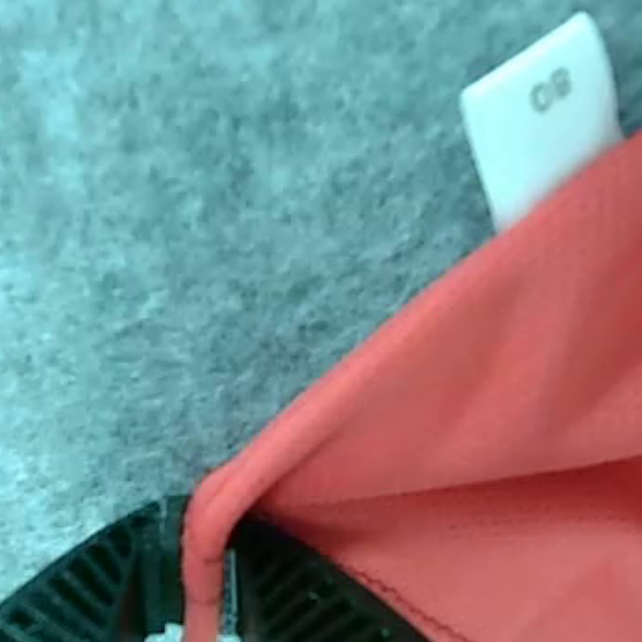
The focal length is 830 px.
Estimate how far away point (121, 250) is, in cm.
10.0
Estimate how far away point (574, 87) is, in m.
0.091
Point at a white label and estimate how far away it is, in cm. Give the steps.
Pixel: (539, 119)
Edge pixels: (504, 64), (576, 171)
Apparent size = √((576 - 504)² + (171 - 64)²) = 129 px
Actual size ≈ 1.4 cm
Depth = focal length · actual size / apparent size = 830 · 1.4 / 129 = 9.0 cm
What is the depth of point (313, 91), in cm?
9.3
